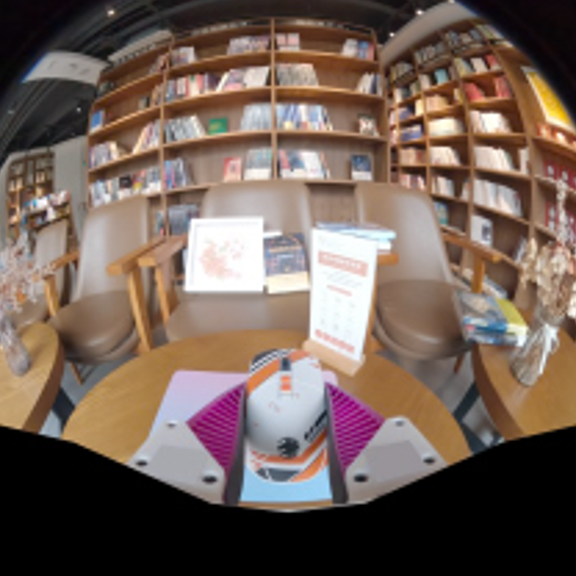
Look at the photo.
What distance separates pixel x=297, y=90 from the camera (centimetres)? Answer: 131.8 centimetres
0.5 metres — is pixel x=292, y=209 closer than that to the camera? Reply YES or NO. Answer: NO
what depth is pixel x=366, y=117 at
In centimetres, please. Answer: 149.2 centimetres
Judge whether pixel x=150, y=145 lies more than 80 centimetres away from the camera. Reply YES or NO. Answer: YES
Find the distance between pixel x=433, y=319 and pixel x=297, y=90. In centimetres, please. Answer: 172.7 centimetres
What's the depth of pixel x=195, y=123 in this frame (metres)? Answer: 1.370 metres
